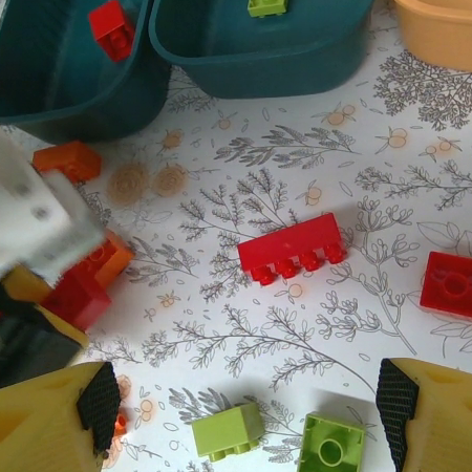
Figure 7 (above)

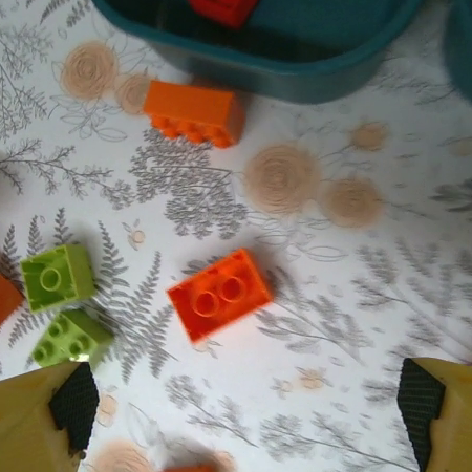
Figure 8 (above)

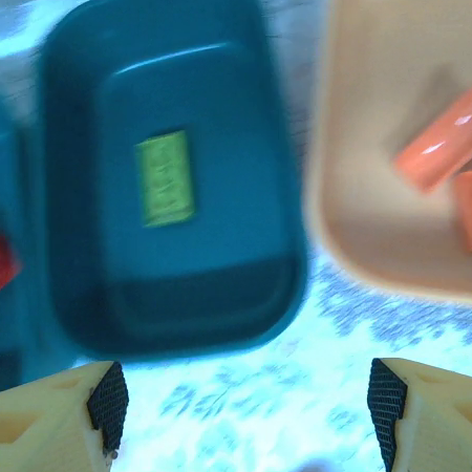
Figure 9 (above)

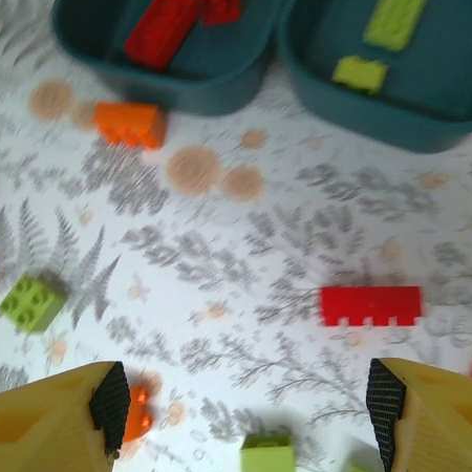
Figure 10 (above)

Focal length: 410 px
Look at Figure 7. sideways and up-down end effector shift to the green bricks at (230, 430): 1 cm left / 13 cm down
